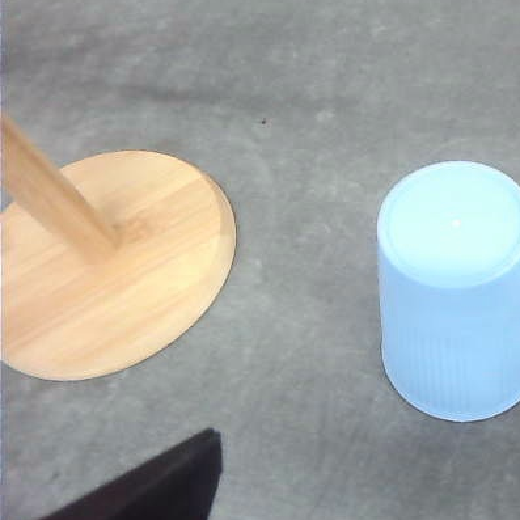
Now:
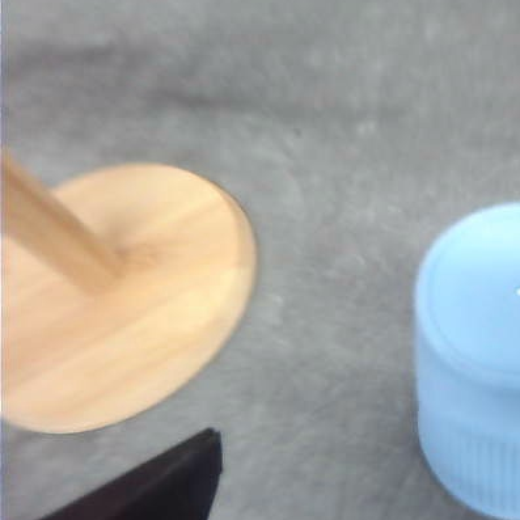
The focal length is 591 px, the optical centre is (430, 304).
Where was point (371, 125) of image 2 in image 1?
[329, 113]
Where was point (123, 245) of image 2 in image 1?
[118, 220]
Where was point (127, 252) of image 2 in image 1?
[122, 226]
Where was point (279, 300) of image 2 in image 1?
[258, 263]
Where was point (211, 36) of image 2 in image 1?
[178, 36]
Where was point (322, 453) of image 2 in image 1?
[304, 382]
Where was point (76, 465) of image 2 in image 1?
[91, 406]
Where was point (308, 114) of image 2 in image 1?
[272, 105]
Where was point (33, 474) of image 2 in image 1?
[52, 416]
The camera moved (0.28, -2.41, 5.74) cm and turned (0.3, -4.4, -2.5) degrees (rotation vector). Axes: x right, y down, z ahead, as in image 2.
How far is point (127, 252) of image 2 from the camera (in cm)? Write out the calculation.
In image 1: (122, 226)
Lens distortion: small
Corrected for the turn = (122, 226) rotated by (-0.3, 4.4, 2.5) degrees = (181, 220)
Disparity in x = 181 - 127 = 54 px
Pixels from centre = 181 - 430 = -249 px
Depth = (focal length * move right - pixels from centre * move ahead) / disparity = (591 * 0.28 - (-249) * 5.74) / 54 = (165.48 - (-1429.26)) / 54 = 1594.74 / 54 = 29.5 cm
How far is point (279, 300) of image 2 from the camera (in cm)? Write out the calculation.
In image 1: (258, 263)
Lens distortion: small
Corrected for the turn = (258, 263) rotated by (-0.3, 4.4, 2.5) degrees = (308, 261)
Disparity in y = 261 - 300 = -39 px
Pixels from centre = 261 - 304 = -43 px
Depth = (focal length * move down - pixels from centre * move ahead) / disparity = (591 * (-2.41) - (-43) * 5.74) / (-39) = (-1424.31 - (-246.82)) / (-39) = -1177.49 / (-39) = 30.2 cm
